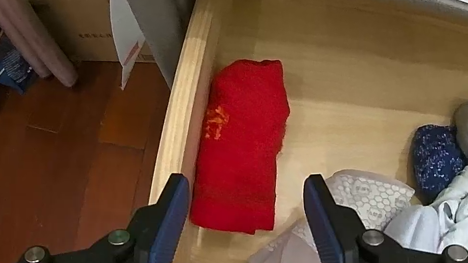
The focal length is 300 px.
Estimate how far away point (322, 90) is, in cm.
25.9
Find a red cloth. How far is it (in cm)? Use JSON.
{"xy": [243, 128], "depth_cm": 19.2}
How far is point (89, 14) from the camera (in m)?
0.485
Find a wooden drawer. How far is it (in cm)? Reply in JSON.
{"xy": [371, 69], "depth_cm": 26.9}
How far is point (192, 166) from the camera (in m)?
0.183
